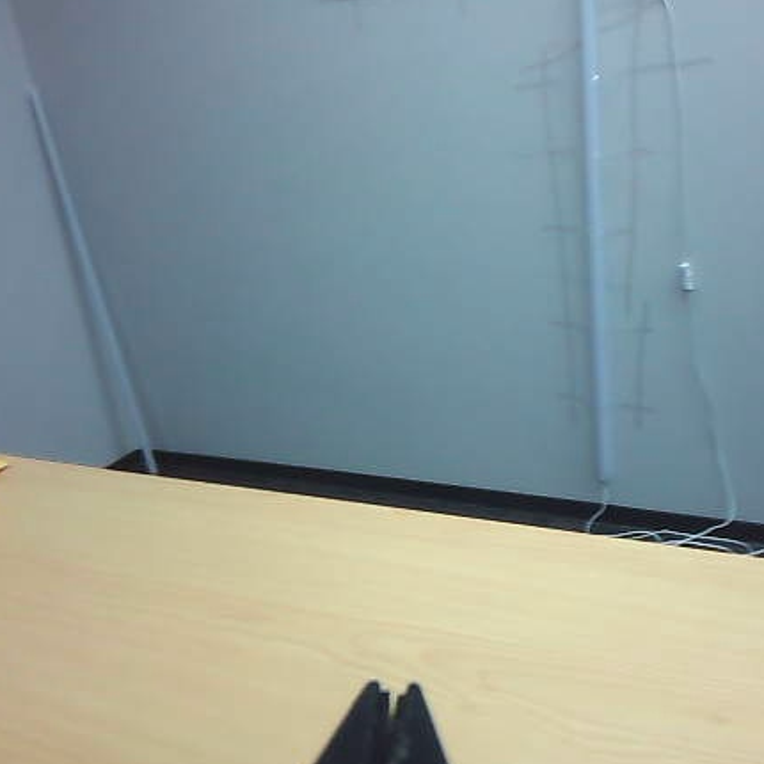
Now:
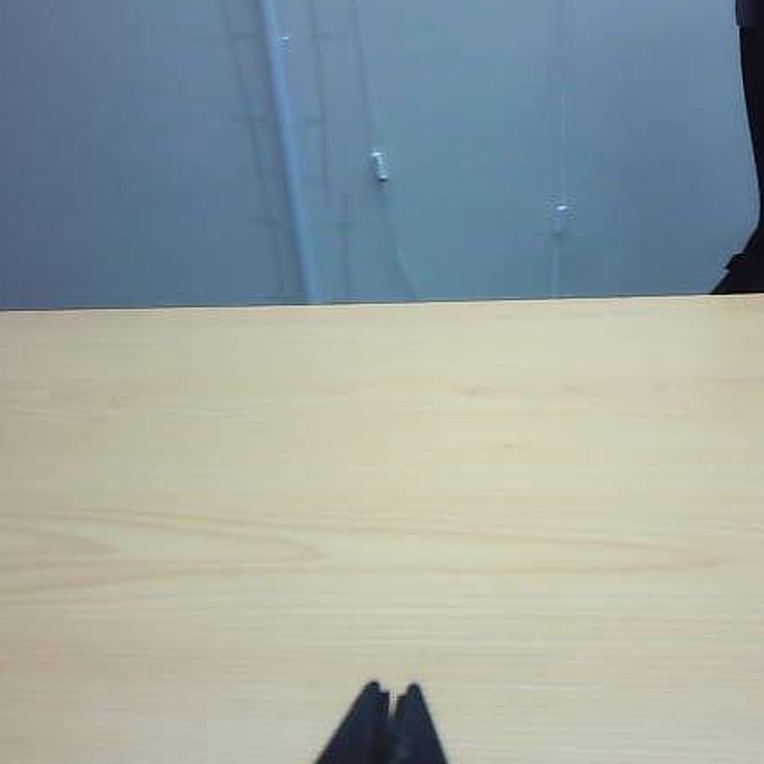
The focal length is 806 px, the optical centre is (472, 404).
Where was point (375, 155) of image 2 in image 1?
[683, 266]
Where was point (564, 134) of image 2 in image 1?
out of view
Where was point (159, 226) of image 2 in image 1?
[464, 323]
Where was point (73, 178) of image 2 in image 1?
[395, 277]
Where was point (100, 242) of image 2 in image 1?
[411, 334]
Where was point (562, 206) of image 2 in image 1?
out of view
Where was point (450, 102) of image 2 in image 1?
out of view
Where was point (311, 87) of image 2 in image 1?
[624, 200]
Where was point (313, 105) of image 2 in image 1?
[624, 217]
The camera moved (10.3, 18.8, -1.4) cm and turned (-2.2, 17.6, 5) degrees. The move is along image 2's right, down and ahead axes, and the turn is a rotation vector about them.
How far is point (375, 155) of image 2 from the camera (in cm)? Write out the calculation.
Same point in image 1: (683, 266)
Lens distortion: small
With the camera's turn undone = (683, 266) rotated by (2.2, -17.6, -5) degrees = (418, 231)
Shift in y = 231 - 155 = 76 px
Pixels from centre = 231 - 404 = -173 px
Depth = (focal length × move down - pixels from centre × move ahead) / shift = (806 × 18.8 - (-173) × (-1.4)) / 76 = (15152.8 - 242.2) / 76 = 14910.6 / 76 = 196.2 cm
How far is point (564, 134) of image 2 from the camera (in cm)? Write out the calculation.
Same point in image 1: out of view, so can't triangulate
Depth by eye ≈ 189.8 cm
